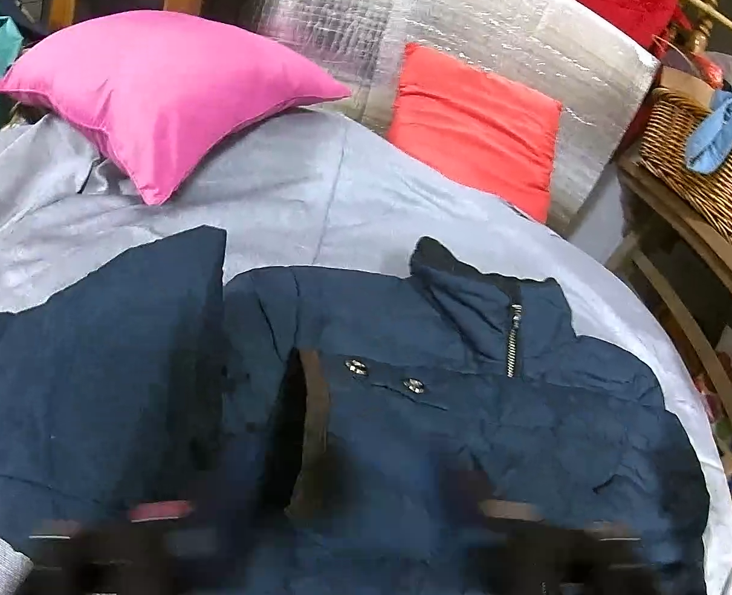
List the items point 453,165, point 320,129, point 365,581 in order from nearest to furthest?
point 365,581
point 320,129
point 453,165

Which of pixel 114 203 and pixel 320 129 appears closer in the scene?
pixel 114 203

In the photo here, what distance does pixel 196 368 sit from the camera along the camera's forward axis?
0.140 meters

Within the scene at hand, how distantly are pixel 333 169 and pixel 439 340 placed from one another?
11.62 inches

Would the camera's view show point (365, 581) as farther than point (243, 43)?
No

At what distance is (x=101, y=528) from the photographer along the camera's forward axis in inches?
2.03

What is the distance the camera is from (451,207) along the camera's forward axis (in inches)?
21.80

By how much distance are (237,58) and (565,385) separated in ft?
1.595

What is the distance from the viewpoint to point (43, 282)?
219mm

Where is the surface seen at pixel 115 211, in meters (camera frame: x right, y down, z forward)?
(-0.261, -0.100, 0.321)

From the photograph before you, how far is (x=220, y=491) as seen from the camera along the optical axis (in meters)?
0.072

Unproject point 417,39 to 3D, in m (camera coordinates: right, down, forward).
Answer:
(0.137, -0.624, 0.731)

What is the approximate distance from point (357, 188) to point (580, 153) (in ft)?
2.406

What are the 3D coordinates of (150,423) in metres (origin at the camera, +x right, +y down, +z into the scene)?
(-0.082, 0.046, 0.118)

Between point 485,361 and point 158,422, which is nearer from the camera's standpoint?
point 158,422

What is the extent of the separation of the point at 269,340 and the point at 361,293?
89 millimetres

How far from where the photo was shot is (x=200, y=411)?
0.447ft

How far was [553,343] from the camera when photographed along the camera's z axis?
311 mm

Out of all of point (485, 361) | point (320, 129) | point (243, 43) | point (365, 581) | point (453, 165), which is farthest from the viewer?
point (453, 165)

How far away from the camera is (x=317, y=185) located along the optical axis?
1.508ft

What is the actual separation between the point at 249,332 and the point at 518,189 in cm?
69.1

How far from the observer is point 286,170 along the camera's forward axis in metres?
0.453

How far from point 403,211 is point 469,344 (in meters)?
0.258
